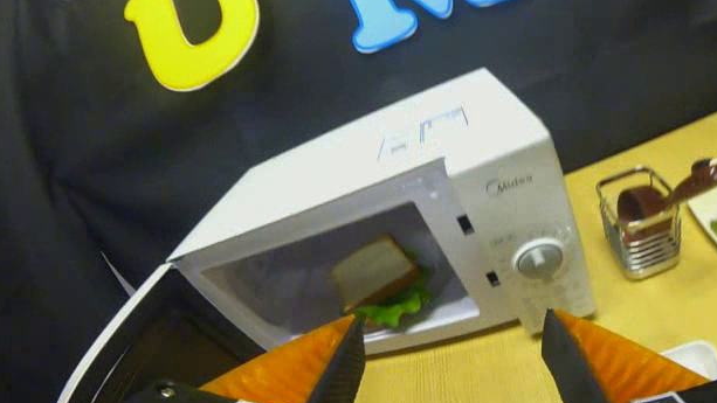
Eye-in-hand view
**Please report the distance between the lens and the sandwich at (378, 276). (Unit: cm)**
44.8 cm.

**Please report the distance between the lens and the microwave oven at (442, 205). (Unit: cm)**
29.4 cm.

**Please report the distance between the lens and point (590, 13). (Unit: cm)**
45.0 cm.

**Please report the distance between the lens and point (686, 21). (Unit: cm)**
39.0 cm.

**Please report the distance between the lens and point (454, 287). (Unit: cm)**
41.7 cm.

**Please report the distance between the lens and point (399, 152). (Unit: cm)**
32.8 cm.

